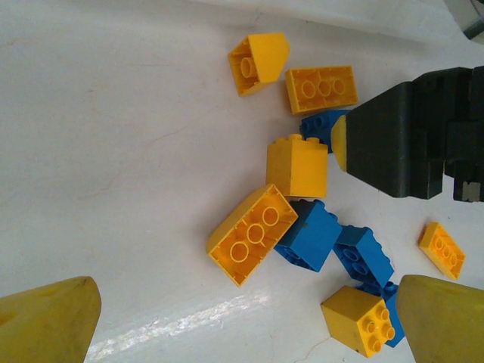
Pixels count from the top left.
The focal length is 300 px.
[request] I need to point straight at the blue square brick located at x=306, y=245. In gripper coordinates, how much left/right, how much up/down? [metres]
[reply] It's 0.041 metres to the right and 0.054 metres down in the gripper's frame.
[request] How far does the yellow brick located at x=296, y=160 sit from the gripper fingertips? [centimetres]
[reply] approx 12.3 centimetres
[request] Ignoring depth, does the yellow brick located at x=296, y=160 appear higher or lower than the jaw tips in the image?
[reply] The yellow brick located at x=296, y=160 is higher in the image.
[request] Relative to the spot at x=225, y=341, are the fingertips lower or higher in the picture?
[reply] In the picture, the fingertips appear higher than the spot at x=225, y=341.
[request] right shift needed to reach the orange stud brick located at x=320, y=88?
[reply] Yes
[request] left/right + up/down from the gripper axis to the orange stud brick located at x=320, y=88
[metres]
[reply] Aligning the claw with the orange stud brick located at x=320, y=88 in the tool frame takes 0.059 metres to the right and 0.036 metres up.
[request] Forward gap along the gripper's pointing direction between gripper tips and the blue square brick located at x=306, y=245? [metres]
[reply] 0.094 metres forward.
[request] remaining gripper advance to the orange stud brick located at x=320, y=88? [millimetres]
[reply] 174 millimetres ahead.
